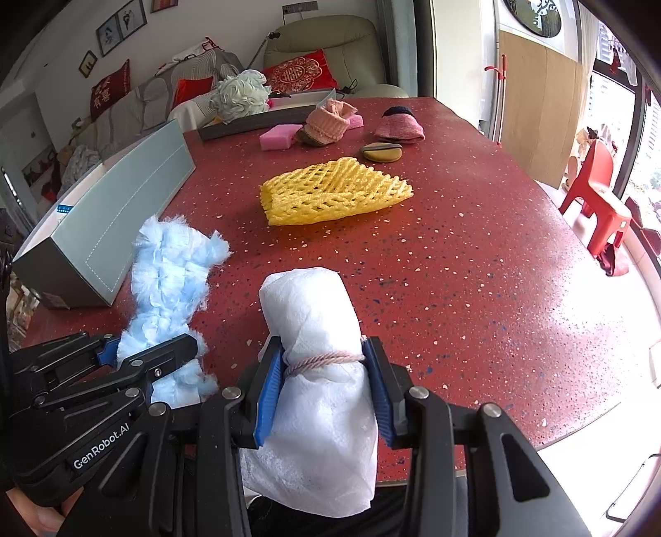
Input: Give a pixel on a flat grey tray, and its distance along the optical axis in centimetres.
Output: (256, 120), 42.1 centimetres
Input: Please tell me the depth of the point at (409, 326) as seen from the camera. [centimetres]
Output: 14.1
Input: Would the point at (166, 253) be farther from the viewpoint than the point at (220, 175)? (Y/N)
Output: N
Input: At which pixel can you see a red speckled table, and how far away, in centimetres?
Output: (474, 269), 15.9 centimetres
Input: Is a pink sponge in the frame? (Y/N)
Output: Y
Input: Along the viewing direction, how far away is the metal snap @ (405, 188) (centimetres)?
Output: metal snap not visible
